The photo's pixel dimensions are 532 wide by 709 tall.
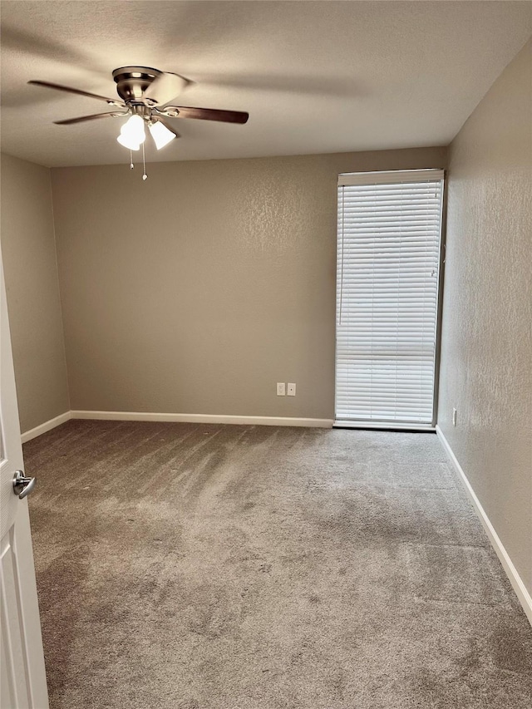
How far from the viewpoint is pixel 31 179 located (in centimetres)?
433

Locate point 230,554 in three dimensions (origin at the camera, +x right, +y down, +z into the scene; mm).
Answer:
(-182, 1032, 2502)

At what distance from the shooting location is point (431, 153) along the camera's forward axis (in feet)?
13.3

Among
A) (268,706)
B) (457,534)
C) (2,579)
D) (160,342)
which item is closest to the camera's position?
(2,579)

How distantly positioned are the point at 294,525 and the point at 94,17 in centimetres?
260

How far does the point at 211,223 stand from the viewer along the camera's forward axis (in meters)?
4.44

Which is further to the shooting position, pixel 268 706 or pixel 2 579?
pixel 268 706

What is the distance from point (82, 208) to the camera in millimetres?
4613

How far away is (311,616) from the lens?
206cm

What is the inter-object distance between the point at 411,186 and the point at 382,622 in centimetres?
336

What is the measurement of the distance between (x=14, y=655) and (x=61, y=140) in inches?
135

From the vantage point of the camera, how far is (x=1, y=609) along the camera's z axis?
1247 mm

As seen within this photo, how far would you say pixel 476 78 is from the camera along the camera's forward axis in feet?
8.34

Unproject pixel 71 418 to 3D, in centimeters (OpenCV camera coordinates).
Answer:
(-199, 66, 497)

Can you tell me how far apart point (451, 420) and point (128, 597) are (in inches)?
102

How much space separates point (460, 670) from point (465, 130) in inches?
124

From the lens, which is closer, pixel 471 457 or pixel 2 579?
pixel 2 579

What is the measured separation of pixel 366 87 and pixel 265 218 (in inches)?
70.9

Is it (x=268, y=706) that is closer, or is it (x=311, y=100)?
(x=268, y=706)

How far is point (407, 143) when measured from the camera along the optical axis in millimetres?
3896

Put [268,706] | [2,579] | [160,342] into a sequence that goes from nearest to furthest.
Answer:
[2,579] → [268,706] → [160,342]

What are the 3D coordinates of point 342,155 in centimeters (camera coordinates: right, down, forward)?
(65, -170, 416)

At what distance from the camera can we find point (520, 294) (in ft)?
7.20
